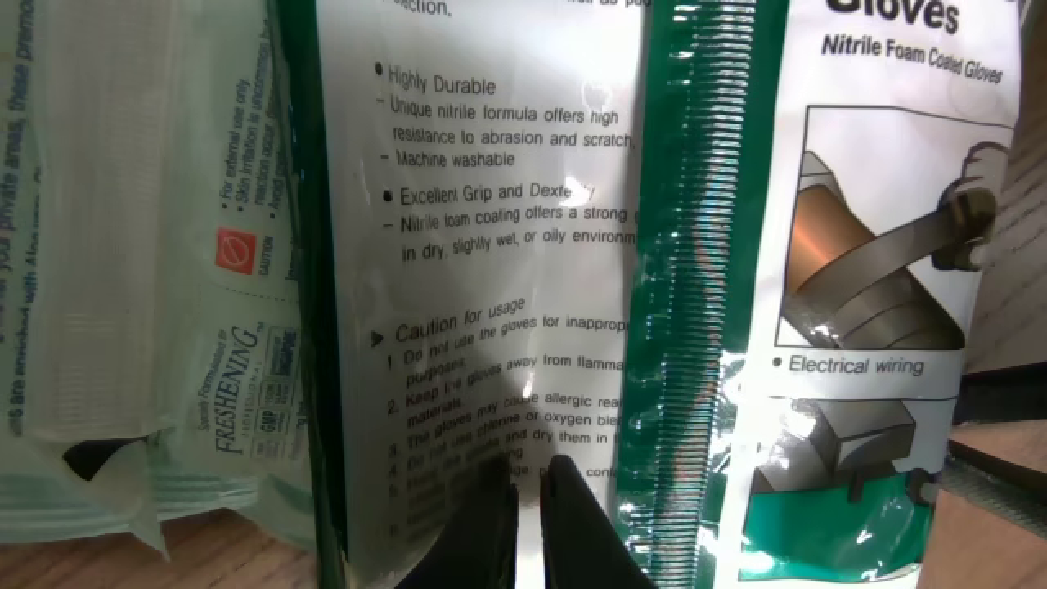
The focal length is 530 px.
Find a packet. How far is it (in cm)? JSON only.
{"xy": [830, 120], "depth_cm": 8.7}
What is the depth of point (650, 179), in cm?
9.0
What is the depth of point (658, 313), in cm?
9.3
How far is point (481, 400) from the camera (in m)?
0.09
